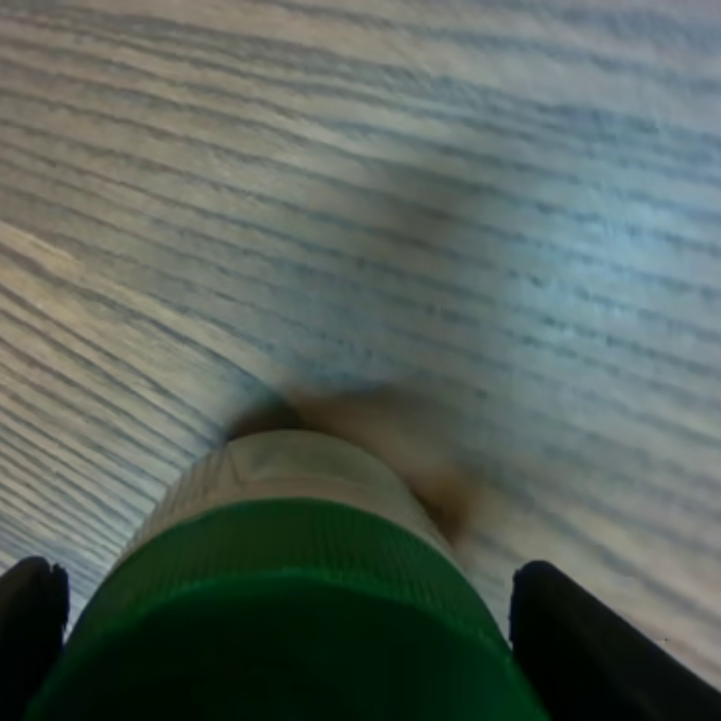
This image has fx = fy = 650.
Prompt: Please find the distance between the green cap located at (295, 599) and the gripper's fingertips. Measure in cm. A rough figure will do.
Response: Around 2 centimeters

